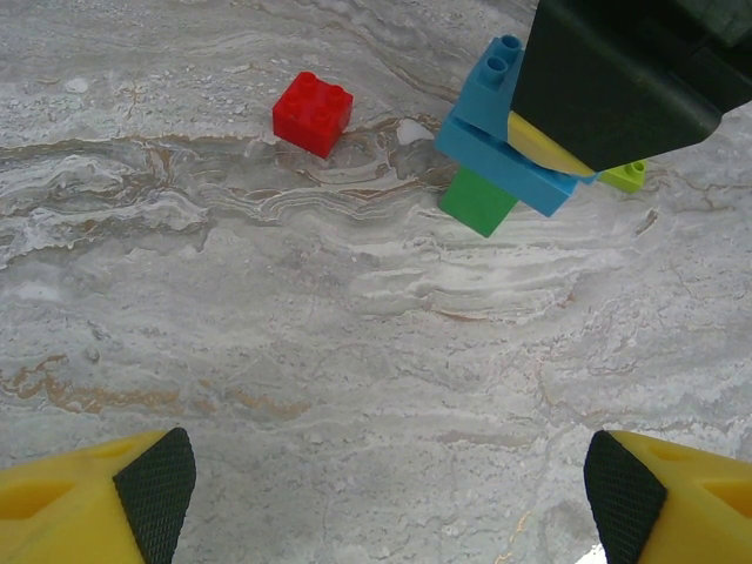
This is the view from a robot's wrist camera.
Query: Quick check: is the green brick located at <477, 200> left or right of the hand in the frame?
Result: right
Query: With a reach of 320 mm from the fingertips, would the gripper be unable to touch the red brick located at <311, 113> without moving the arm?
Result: no
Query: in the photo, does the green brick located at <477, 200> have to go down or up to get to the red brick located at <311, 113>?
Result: up
